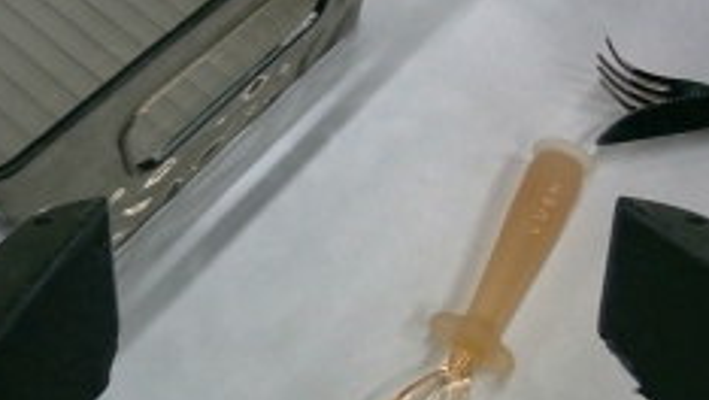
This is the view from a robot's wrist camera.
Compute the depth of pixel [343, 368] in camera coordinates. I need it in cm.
19.5
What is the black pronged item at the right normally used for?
Picking up and eating food.
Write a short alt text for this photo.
A tan-handled utensil lies on a white surface between two dark gripper fingers, with black cutlery and a shiny container nearby.
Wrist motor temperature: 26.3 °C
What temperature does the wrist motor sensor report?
The wrist motor sensor reports 26.3 °C.
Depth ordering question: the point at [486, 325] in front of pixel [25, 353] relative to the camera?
No
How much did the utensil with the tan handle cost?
The photo doesn't show a price, so I can't tell what it cost.
